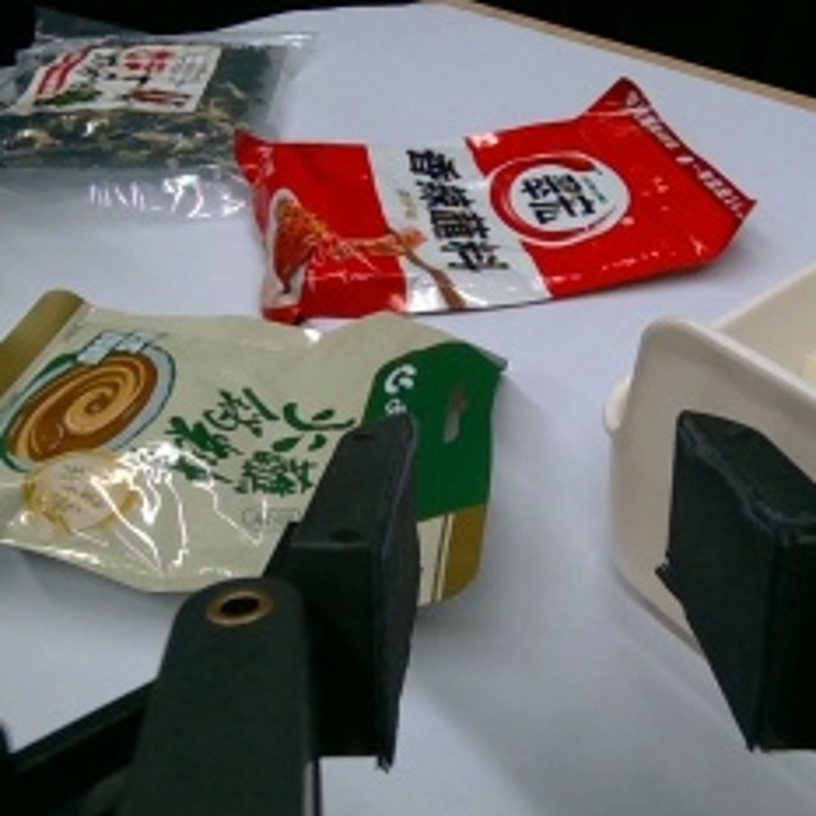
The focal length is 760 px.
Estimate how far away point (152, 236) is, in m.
0.351
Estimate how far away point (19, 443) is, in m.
0.219
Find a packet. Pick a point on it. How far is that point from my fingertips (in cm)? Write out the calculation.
Where the fingertips would meet: at (542, 464), depth: about 11.2 cm
Packet: at (527, 215), depth: about 35.3 cm
Ahead = object depth - fingertip depth = 35.3 - 11.2 = 24.1 cm
Right of the fingertips: about 1.2 cm
Down from the fingertips: about -10.1 cm
Total distance = sqrt(ahead^2 + right^2 + down^2) = sqrt(24.1^2 + 1.2^2 + (-10.1)^2) = 26.2 cm
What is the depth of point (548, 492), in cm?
23.2
